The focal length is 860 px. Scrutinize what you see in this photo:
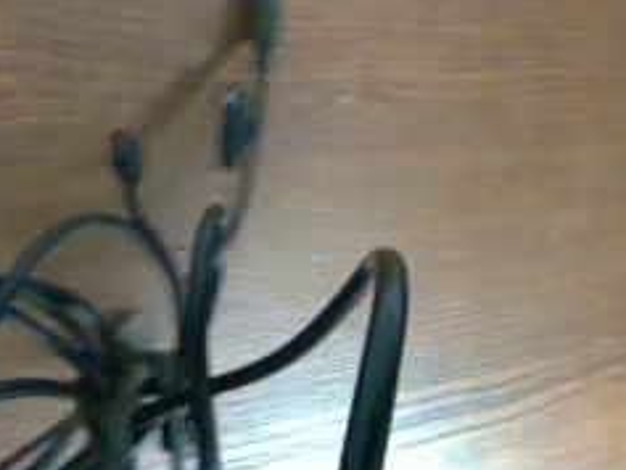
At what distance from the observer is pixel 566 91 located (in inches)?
18.23

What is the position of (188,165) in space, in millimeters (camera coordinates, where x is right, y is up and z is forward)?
(-48, 27, 338)

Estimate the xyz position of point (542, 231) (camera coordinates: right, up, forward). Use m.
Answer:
(0.124, 0.002, 0.456)

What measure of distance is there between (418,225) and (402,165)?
0.098ft

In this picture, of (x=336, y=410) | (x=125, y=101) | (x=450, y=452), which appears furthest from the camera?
(x=450, y=452)

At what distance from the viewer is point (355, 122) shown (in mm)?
382

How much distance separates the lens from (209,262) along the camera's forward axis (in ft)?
1.129

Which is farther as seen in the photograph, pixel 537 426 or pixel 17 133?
pixel 537 426

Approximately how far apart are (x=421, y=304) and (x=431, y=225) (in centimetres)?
3.8

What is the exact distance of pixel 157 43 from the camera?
0.328 m

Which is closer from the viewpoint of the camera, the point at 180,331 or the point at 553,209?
the point at 180,331

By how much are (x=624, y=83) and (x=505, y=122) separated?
0.104 metres

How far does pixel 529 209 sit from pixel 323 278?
0.447 ft

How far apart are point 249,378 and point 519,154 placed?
189 mm

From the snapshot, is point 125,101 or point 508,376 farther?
point 508,376

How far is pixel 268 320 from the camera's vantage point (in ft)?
1.180

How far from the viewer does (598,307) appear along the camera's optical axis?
0.486 meters

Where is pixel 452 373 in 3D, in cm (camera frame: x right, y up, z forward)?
(7.0, -6.9, 42.2)

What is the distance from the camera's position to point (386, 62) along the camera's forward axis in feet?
1.283

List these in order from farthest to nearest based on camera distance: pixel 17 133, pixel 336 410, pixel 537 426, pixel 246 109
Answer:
pixel 537 426 → pixel 336 410 → pixel 246 109 → pixel 17 133

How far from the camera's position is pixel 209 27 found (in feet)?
1.117

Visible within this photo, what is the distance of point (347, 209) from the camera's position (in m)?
0.381

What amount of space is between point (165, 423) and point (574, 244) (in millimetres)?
253
